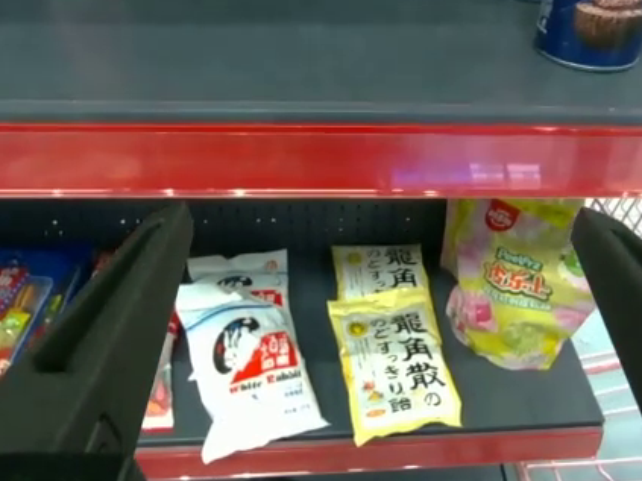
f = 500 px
Question: Find the depth of point column 310, row 375.
Answer: 22 inches from the camera.

Question: Camera-to-point column 415, row 157 range?
Answer: I'd say 10 inches.

Question: Who's farther from the camera here, point column 336, row 276 or point column 619, row 55?
Answer: Farther: point column 336, row 276

Question: Does the gap between the lens and point column 248, row 393 exceed 50 inches? Write 1 for yes and 0 for no.
Answer: 0

Question: Give the range difference of point column 442, row 363 relative to point column 383, row 0.
Answer: Around 7 inches deeper.

Question: Not the pixel distance, the real one: how far is point column 248, row 393 from point column 336, row 276?
Answer: Close to 8 inches.

